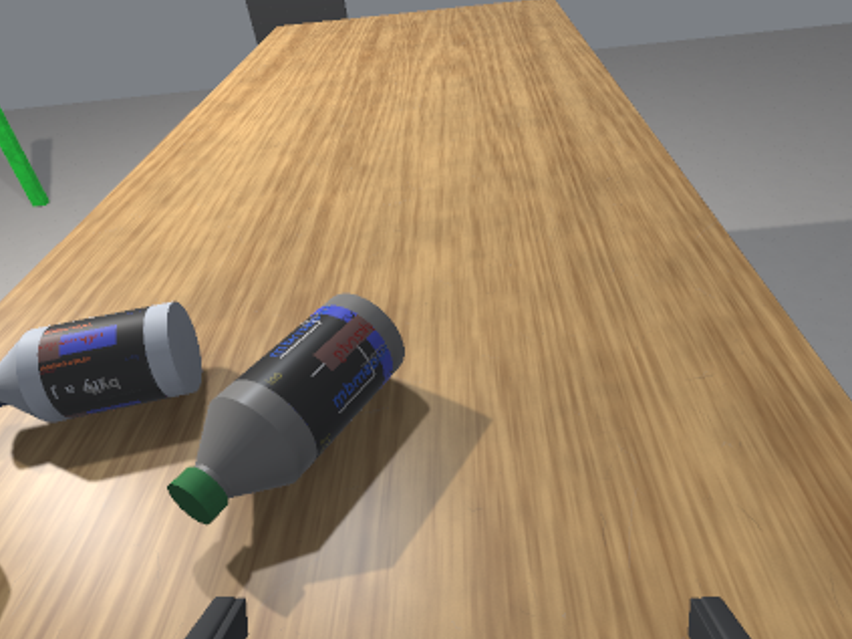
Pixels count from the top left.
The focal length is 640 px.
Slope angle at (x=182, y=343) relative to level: 90 deg
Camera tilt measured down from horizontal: 36 deg
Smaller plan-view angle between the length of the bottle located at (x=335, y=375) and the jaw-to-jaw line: 61 deg
